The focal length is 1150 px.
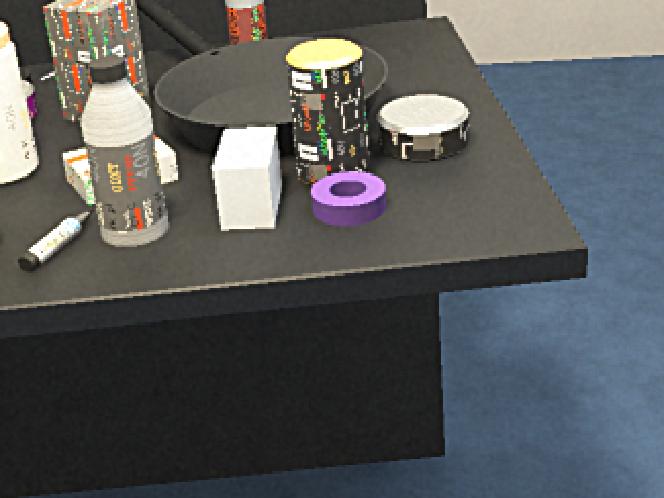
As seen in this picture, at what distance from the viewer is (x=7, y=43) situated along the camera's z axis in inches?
41.55

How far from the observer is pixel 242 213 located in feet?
3.238

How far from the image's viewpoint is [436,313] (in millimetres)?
1908

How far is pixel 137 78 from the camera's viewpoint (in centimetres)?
121.5

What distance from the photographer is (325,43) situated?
1026 mm

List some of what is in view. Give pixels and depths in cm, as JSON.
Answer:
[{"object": "can", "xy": [327, 109], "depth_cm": 100.4}, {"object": "bottle", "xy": [244, 5], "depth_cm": 131.4}, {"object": "box", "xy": [88, 37], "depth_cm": 115.8}]

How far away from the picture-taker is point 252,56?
1273 mm

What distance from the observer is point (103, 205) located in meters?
0.968
